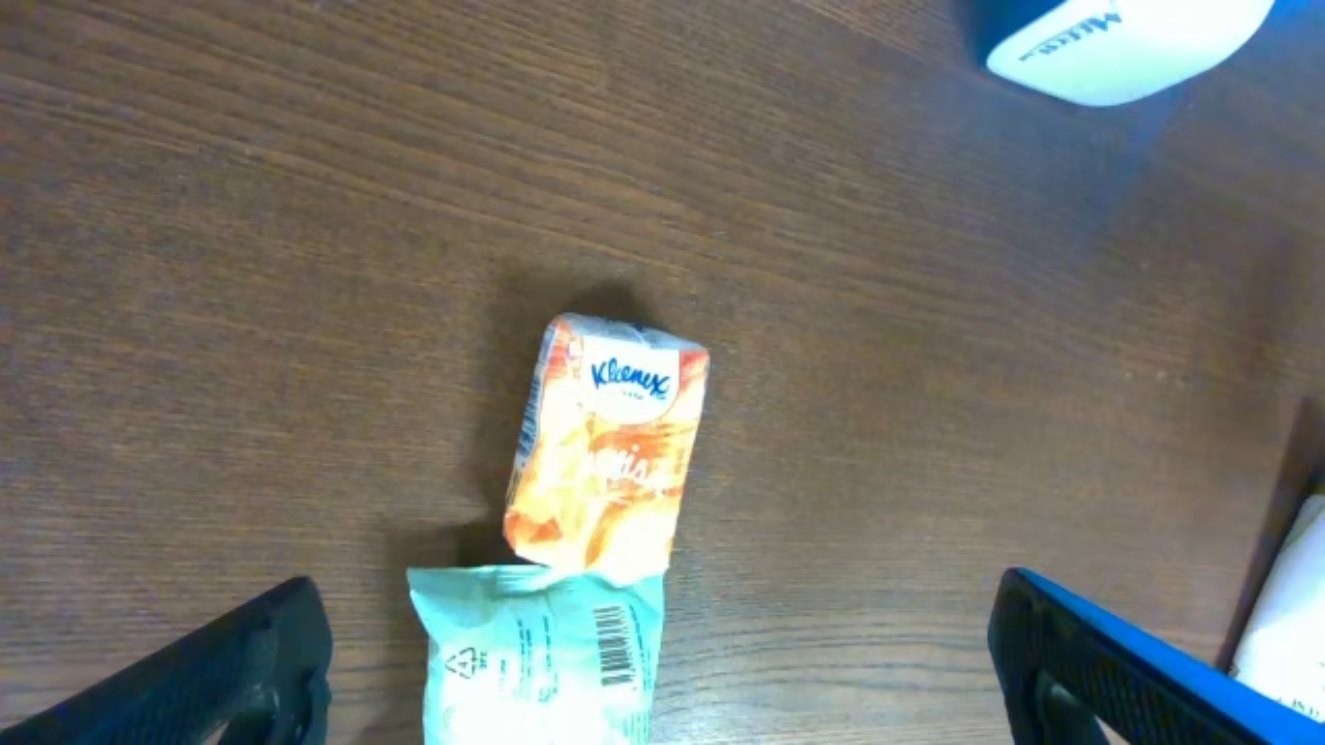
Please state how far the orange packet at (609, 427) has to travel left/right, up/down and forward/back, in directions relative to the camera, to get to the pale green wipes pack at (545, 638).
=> left by 1.9 cm, down by 6.3 cm, back by 0.6 cm
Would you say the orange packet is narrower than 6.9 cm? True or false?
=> true
